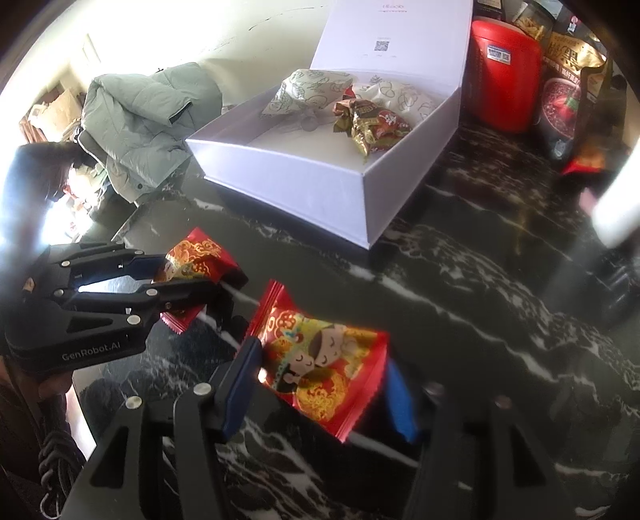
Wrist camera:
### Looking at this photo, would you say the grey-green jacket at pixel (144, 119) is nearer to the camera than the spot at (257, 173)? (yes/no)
No.

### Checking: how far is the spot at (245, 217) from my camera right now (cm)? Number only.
20.3

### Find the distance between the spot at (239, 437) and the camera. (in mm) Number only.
114

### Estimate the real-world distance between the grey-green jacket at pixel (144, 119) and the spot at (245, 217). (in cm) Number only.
74.4

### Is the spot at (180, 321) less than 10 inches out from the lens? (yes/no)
Yes.

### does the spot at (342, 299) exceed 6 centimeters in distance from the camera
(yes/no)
Yes.

